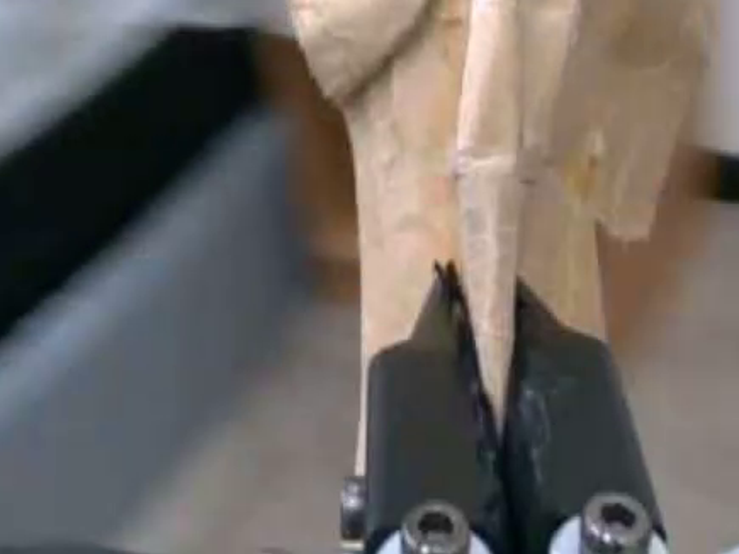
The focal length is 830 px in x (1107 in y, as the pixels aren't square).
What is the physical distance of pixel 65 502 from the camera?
814 millimetres

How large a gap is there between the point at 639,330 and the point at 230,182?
0.48m

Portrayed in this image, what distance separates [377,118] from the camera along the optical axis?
0.483 ft

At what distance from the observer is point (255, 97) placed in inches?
41.23

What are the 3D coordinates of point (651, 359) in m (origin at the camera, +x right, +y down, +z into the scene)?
(0.296, 0.065, 0.853)

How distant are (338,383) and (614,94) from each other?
2.605 ft

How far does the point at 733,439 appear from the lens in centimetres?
75.4

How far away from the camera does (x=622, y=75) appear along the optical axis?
15.2 centimetres

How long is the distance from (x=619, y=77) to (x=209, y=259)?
2.726 ft

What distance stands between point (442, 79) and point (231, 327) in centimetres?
87.5

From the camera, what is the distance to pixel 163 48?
0.93m

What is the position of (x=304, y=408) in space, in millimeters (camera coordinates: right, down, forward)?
(-70, 111, 920)

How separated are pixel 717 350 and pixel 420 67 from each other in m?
0.78

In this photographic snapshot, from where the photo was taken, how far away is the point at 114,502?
86.1cm

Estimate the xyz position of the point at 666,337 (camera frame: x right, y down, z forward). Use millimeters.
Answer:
(319, 49, 873)

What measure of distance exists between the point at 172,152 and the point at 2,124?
0.675ft

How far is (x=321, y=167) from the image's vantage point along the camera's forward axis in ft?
3.42

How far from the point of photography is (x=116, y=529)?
2.834 ft
